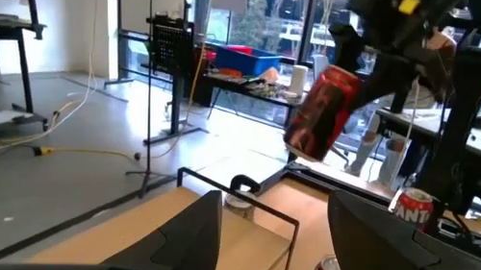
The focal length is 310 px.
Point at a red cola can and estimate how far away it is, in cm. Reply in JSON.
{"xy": [322, 115], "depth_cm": 39.5}
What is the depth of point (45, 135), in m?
2.92
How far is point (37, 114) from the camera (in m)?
3.10
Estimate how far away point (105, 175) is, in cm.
239.4
